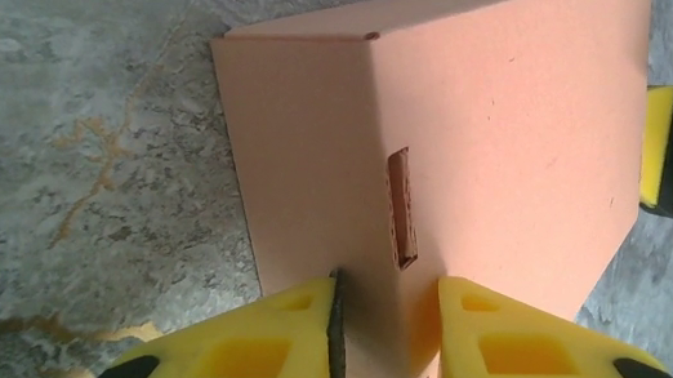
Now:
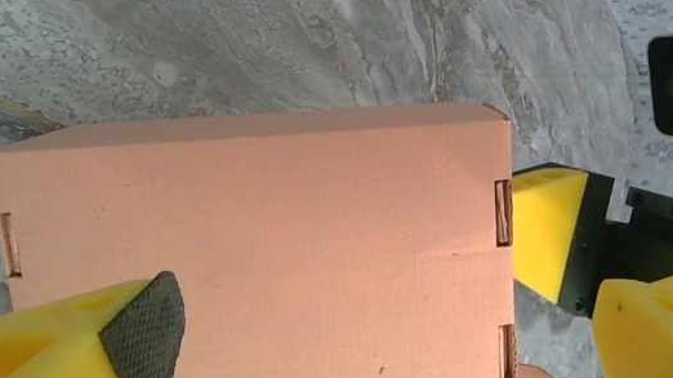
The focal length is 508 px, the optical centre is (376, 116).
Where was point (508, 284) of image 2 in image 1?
moved
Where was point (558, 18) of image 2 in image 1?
out of view
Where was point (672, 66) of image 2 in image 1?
moved
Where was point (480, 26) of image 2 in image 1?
out of view
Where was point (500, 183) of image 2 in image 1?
moved
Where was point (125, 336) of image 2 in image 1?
on the gripper
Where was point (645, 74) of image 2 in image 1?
out of view
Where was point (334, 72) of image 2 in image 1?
out of view
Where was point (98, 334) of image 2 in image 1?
on the gripper
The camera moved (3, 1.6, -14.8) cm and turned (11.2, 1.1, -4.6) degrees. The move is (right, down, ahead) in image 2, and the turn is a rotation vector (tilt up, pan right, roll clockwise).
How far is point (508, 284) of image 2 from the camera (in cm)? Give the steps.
Same point in image 1: it moved, so can't triangulate
Depth ≈ 15.1 cm
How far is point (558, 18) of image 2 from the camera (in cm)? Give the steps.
Same point in image 1: out of view, so can't triangulate
Depth ≈ 55.0 cm
